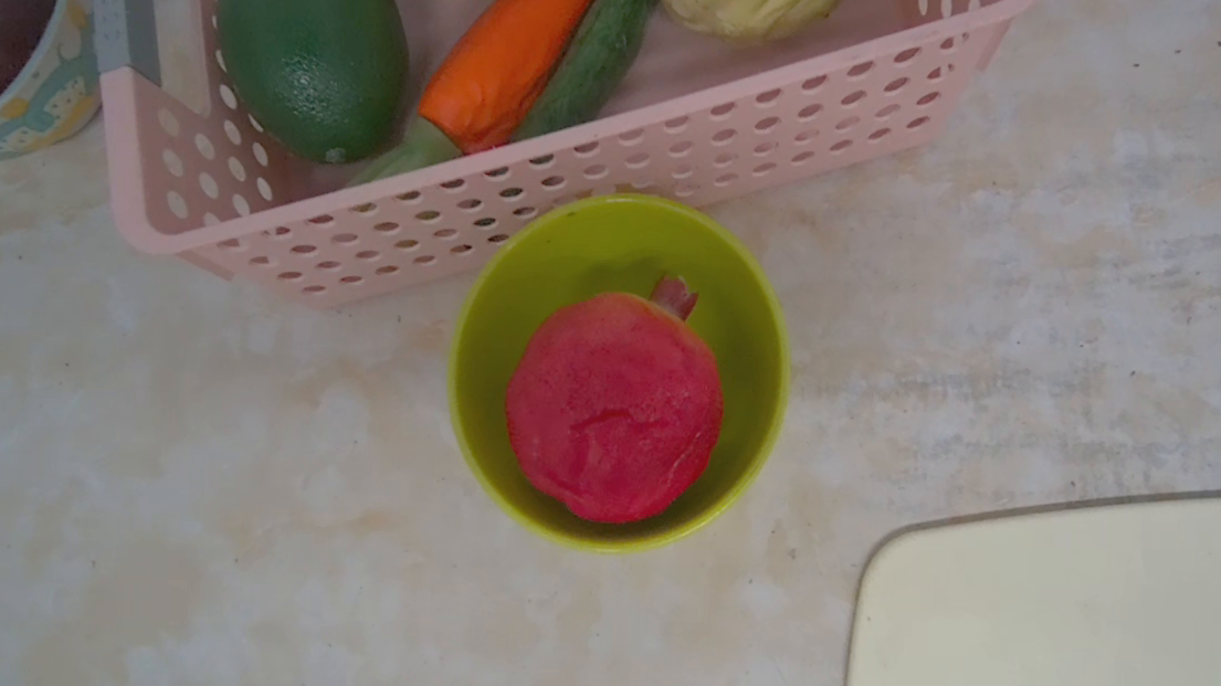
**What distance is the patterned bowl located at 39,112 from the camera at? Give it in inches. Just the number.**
11.5

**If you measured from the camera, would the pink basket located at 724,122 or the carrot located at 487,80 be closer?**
pink basket

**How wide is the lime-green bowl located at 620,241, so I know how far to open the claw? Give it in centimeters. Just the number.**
11.0

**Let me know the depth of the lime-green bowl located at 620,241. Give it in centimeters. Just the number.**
26.0

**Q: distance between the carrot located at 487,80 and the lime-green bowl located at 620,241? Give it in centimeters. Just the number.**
8.2

